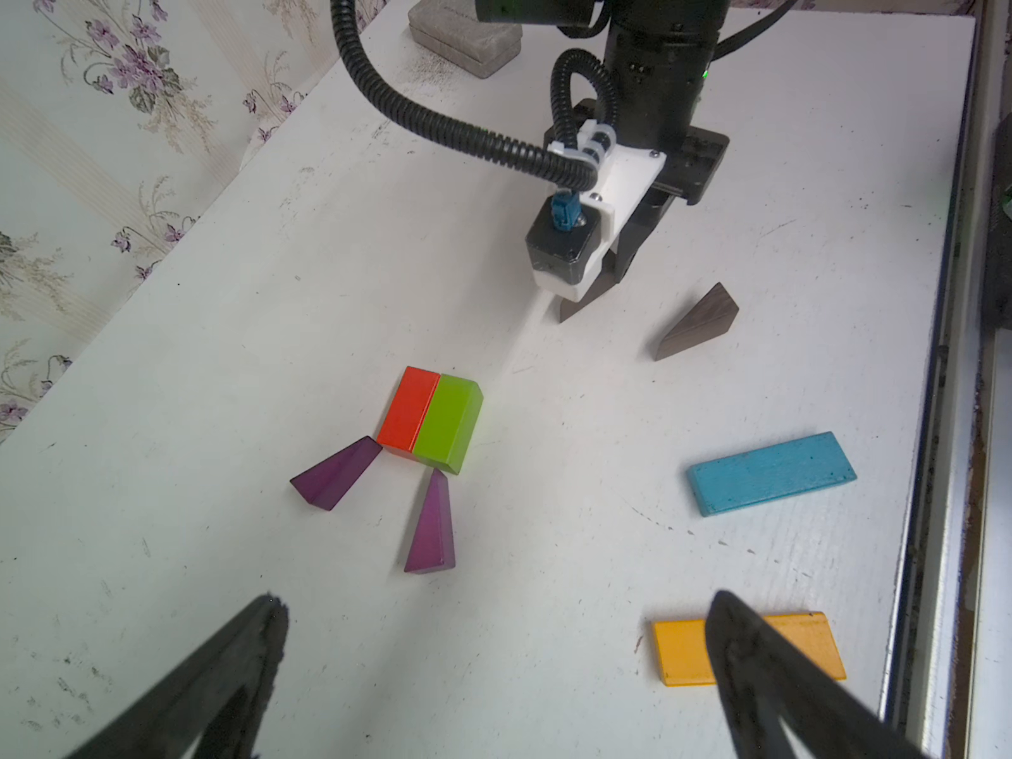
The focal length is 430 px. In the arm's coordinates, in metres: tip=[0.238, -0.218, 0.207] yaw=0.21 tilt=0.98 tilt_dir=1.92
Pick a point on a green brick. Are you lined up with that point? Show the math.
Green brick: at (449, 422)
Going straight down, the gripper lands at: (561, 616)
Offset right in the picture ~ -0.067 m
Offset up in the picture ~ 0.113 m
Picture right, in the arm's axes = (cos(yaw), sin(yaw)) = (cos(0.21), sin(0.21)) = (0.978, 0.208)
Picture up, in the arm's axes = (-sin(yaw), cos(yaw)) = (-0.208, 0.978)
Move = offset right * picture right + offset up * picture up = -0.067 * (0.978, 0.208) + 0.113 * (-0.208, 0.978) = (-0.089, 0.097) m
Target = tip + move = (0.238, -0.218) + (-0.089, 0.097) = (0.149, -0.121) m
Length of the move = sqrt((-0.089)**2 + 0.097**2) = 0.132 m
Lined up (within 0.02 m)? 0.132 >= 0.02, so no
